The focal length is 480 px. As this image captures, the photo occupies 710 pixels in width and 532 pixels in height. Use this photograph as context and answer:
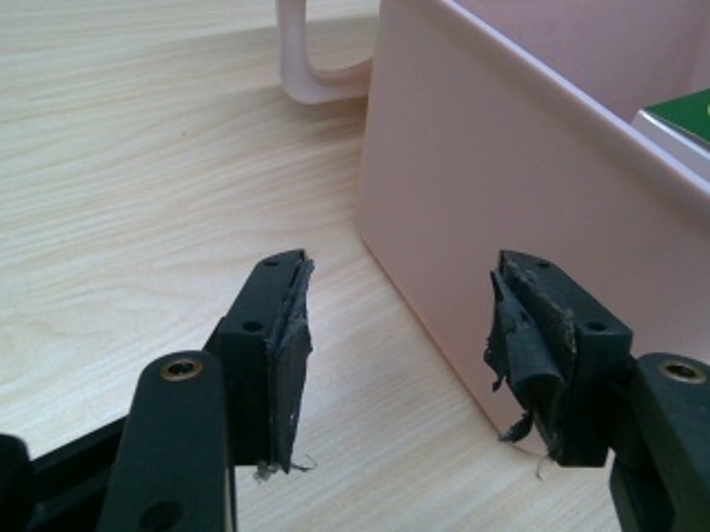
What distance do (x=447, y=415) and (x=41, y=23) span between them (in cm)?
39.7

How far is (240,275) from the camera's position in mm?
224

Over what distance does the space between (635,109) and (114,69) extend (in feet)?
1.115

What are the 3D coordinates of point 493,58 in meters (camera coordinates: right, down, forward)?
(0.037, -0.055, 0.127)

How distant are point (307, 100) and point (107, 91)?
134 mm

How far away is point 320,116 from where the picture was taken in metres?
0.314

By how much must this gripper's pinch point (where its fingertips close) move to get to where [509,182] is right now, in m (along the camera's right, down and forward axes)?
(0.033, -0.032, 0.025)

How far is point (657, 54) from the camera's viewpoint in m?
0.268

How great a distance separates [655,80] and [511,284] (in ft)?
0.844

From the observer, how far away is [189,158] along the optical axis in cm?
27.4

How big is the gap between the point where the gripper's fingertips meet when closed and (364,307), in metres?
0.106

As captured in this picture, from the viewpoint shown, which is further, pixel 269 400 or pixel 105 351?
pixel 105 351

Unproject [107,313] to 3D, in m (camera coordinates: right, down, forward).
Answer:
(-0.104, 0.020, 0.204)

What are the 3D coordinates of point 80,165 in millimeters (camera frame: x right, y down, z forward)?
(-148, -55, 261)

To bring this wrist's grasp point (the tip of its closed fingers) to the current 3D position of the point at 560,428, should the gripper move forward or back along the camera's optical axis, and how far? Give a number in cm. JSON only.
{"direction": "back", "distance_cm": 3.6}

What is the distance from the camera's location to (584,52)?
250mm

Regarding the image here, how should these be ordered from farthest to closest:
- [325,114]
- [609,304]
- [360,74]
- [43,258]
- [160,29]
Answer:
1. [160,29]
2. [325,114]
3. [360,74]
4. [43,258]
5. [609,304]

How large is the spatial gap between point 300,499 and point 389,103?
5.76 inches

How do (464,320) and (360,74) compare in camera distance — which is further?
(360,74)

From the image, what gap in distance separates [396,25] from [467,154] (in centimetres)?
5.3

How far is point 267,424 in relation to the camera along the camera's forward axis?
7.8cm

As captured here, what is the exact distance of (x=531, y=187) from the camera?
0.431 ft

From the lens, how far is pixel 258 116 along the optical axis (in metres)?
0.308

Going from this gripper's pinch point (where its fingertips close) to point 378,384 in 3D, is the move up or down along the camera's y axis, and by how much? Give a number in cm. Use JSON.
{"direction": "down", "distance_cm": 4.0}

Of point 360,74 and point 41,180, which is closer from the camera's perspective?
point 41,180

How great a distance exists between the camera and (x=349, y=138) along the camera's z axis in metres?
0.301

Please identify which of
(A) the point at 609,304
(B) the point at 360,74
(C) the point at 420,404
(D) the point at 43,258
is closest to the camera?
(A) the point at 609,304
